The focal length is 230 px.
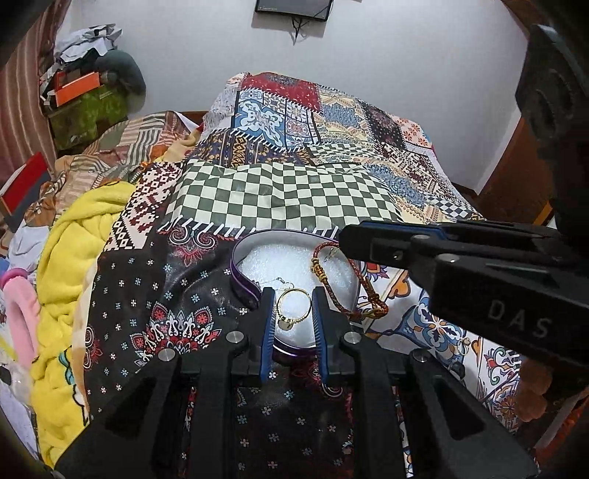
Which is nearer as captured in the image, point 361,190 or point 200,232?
point 200,232

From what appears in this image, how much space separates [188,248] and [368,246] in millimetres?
143

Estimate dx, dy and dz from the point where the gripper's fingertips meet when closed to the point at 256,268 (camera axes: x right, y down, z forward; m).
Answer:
(-0.029, -0.012, 0.039)

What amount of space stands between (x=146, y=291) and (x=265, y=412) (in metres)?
0.128

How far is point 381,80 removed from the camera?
1126mm

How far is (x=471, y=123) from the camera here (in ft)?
4.161

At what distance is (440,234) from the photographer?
0.315ft

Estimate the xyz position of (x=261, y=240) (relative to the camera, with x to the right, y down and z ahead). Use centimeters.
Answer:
(-2.7, 0.3, 18.0)

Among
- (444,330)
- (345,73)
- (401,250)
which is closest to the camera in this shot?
(401,250)

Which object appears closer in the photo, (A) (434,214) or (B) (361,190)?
(B) (361,190)

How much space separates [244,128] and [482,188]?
2365 mm

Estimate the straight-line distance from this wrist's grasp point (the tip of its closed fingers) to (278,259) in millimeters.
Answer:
52

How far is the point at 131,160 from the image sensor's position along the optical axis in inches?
22.83

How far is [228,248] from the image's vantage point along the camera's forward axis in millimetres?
193

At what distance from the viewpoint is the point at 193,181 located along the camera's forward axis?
222mm

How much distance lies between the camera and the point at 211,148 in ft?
1.217

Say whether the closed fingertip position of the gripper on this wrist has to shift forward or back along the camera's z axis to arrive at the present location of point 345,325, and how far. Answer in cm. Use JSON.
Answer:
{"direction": "back", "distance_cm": 4.3}

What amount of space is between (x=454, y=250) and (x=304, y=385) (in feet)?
0.406

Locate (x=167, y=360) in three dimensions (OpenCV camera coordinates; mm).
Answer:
(-44, 42, 60)

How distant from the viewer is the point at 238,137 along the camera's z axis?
1.324 feet

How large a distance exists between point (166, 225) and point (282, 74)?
52.58 inches

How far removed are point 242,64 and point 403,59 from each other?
3.324 feet

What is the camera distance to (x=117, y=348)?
128mm

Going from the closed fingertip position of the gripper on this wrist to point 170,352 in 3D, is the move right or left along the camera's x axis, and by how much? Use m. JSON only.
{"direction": "left", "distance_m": 0.044}

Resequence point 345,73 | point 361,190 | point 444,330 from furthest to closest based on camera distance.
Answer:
point 345,73, point 361,190, point 444,330

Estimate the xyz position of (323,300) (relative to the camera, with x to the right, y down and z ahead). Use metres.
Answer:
(0.014, 0.030, 0.106)

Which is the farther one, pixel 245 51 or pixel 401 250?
pixel 245 51
